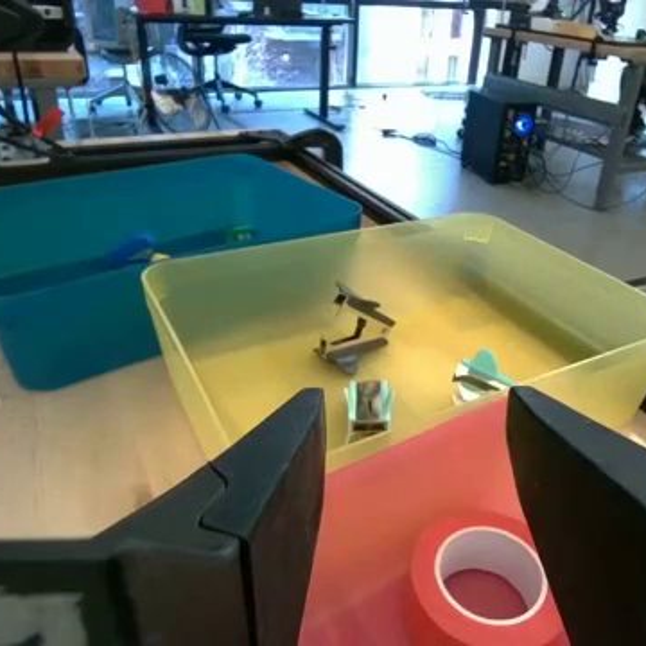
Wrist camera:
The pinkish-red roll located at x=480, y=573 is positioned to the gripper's right.
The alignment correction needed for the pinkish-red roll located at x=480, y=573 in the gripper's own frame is 3.4 cm to the right and 12.8 cm down.
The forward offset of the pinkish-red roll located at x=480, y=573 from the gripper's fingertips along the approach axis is 9.6 cm.
